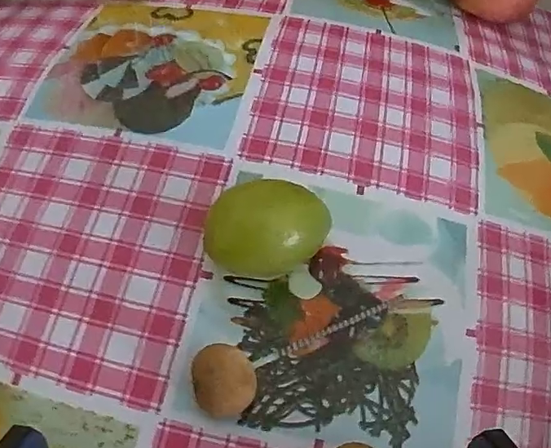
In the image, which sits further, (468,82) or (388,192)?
(468,82)

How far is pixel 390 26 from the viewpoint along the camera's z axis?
31.0cm

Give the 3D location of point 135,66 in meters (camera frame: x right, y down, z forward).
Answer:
(-0.078, -0.091, 0.266)

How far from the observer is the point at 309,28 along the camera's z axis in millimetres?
297

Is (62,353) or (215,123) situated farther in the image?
(215,123)

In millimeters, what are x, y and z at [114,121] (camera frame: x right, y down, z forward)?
(-82, -55, 246)

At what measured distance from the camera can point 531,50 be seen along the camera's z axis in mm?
328

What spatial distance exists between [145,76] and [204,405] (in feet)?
0.593

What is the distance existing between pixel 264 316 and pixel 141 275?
0.180 ft

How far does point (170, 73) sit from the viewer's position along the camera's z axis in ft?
0.871

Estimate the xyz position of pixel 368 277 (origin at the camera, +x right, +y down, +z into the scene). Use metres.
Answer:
(0.041, 0.023, 0.215)

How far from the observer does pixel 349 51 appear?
288 millimetres

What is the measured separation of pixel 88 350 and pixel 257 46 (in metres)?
0.194

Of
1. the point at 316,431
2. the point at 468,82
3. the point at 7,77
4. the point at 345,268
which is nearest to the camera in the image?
the point at 316,431

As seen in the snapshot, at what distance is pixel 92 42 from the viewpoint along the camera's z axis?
27.8cm

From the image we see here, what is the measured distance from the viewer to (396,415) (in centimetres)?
18.4

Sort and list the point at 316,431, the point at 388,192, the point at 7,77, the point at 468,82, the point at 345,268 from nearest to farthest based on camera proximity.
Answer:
the point at 316,431 < the point at 345,268 < the point at 388,192 < the point at 7,77 < the point at 468,82

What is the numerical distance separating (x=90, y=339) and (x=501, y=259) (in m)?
0.191

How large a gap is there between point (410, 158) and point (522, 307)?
92 millimetres

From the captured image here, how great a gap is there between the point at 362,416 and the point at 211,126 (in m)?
0.156

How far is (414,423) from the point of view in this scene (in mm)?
183

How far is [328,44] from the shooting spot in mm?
289

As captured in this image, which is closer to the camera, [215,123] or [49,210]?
[49,210]
